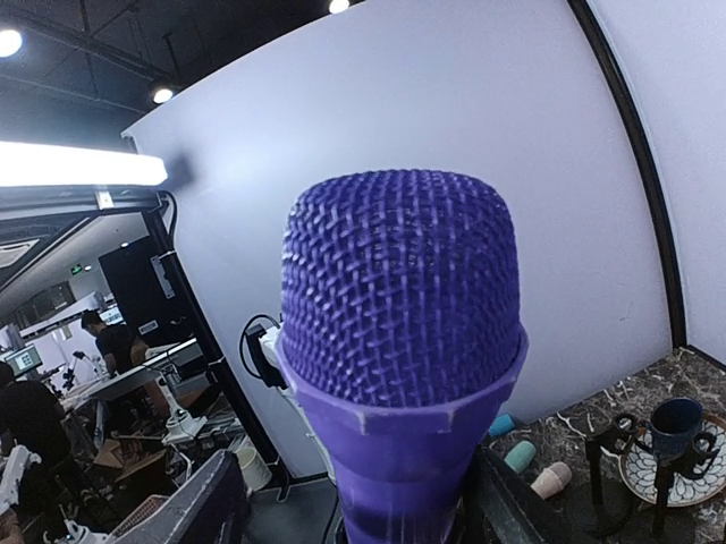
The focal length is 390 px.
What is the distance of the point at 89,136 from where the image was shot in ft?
9.291

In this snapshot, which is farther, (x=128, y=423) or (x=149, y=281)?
(x=128, y=423)

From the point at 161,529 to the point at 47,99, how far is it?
3.715m

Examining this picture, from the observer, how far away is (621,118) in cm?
63.6

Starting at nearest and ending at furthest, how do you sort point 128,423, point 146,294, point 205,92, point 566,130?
point 566,130, point 205,92, point 146,294, point 128,423

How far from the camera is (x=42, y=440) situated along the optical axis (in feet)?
5.814

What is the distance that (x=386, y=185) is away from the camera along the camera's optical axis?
0.064 meters

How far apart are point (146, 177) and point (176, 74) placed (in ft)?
10.941

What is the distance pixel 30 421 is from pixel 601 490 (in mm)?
2817

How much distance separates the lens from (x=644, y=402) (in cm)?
58.1

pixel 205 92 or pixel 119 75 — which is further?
pixel 119 75

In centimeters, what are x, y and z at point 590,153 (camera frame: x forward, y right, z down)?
(66.0, 48.0, -24.0)

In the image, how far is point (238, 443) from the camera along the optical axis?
45.53 inches

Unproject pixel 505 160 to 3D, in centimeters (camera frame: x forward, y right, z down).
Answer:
(68.2, 29.1, -21.4)

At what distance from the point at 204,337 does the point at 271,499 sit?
0.421 meters

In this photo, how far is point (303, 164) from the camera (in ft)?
2.355

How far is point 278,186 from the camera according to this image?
730 mm
